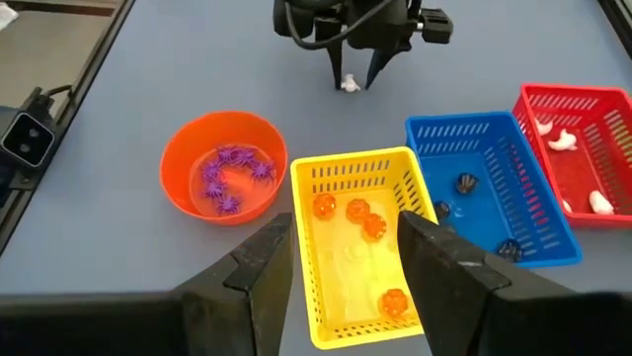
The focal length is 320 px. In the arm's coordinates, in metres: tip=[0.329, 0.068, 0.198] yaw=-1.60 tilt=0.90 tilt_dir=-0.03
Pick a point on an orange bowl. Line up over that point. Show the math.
Orange bowl: at (224, 128)
Going straight down, the gripper lands at: (325, 316)
Offset right in the image ≈ -0.105 m
Offset up in the image ≈ 0.181 m
Image right, in the arm's axes = (cos(yaw), sin(yaw)) = (cos(-1.60), sin(-1.60)) = (-0.029, -1.000)
Image up, in the arm's axes = (-sin(yaw), cos(yaw)) = (1.000, -0.029)
Move = offset right × image right + offset up × image up = -0.105 × (-0.029, -1.000) + 0.181 × (1.000, -0.029) = (0.184, 0.100) m
Goal = tip + move = (0.329, 0.068) + (0.184, 0.100) = (0.513, 0.168) m
Length of the move = √(0.184² + 0.100²) = 0.209 m
Lined up already (within 0.02 m)? 0.209 ≥ 0.02, so no
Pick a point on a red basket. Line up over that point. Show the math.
Red basket: at (589, 110)
Going straight down, the gripper lands at: (325, 316)
Offset right in the image ≈ 0.297 m
Offset up in the image ≈ 0.212 m
Image right, in the arm's axes = (cos(yaw), sin(yaw)) = (cos(-1.60), sin(-1.60)) = (-0.029, -1.000)
Image up, in the arm's axes = (-sin(yaw), cos(yaw)) = (1.000, -0.029)
Move = offset right × image right + offset up × image up = 0.297 × (-0.029, -1.000) + 0.212 × (1.000, -0.029) = (0.203, -0.303) m
Goal = tip + move = (0.329, 0.068) + (0.203, -0.303) = (0.532, -0.235) m
Length of the move = √(0.203² + (-0.303)²) = 0.365 m
Lined up already (within 0.02 m)? 0.365 ≥ 0.02, so no
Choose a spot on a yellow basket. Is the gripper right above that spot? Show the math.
Yellow basket: at (352, 267)
Going straight down, the gripper lands at: (325, 316)
Offset right in the image ≈ 0.026 m
Offset up in the image ≈ 0.043 m
Image right, in the arm's axes = (cos(yaw), sin(yaw)) = (cos(-1.60), sin(-1.60)) = (-0.029, -1.000)
Image up, in the arm's axes = (-sin(yaw), cos(yaw)) = (1.000, -0.029)
Move = offset right × image right + offset up × image up = 0.026 × (-0.029, -1.000) + 0.043 × (1.000, -0.029) = (0.042, -0.027) m
Goal = tip + move = (0.329, 0.068) + (0.042, -0.027) = (0.371, 0.041) m
Length of the move = √(0.042² + (-0.027)²) = 0.050 m
Lined up (within 0.02 m)? 0.050 ≥ 0.02, so no
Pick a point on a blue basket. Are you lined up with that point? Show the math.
Blue basket: at (475, 143)
Going straight down, the gripper lands at: (325, 316)
Offset right in the image ≈ 0.165 m
Offset up in the image ≈ 0.173 m
Image right, in the arm's axes = (cos(yaw), sin(yaw)) = (cos(-1.60), sin(-1.60)) = (-0.029, -1.000)
Image up, in the arm's axes = (-sin(yaw), cos(yaw)) = (1.000, -0.029)
Move = offset right × image right + offset up × image up = 0.165 × (-0.029, -1.000) + 0.173 × (1.000, -0.029) = (0.168, -0.170) m
Goal = tip + move = (0.329, 0.068) + (0.168, -0.170) = (0.497, -0.102) m
Length of the move = √(0.168² + (-0.170)²) = 0.239 m
Lined up (within 0.02 m)? 0.239 ≥ 0.02, so no
